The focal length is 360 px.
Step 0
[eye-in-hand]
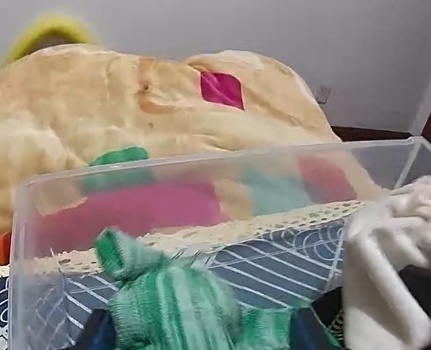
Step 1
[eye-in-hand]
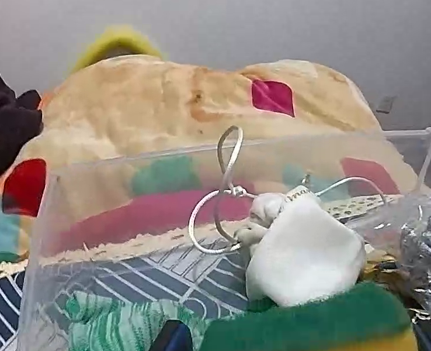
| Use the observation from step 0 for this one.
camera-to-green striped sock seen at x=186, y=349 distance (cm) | 9.4 |
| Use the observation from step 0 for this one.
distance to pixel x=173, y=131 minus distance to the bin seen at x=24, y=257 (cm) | 41.4 |
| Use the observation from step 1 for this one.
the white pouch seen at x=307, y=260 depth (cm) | 14.3 |
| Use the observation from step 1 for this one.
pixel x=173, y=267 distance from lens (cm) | 22.2 |
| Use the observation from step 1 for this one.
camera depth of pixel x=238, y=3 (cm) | 131.8 |
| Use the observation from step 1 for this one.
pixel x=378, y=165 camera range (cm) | 23.1 |
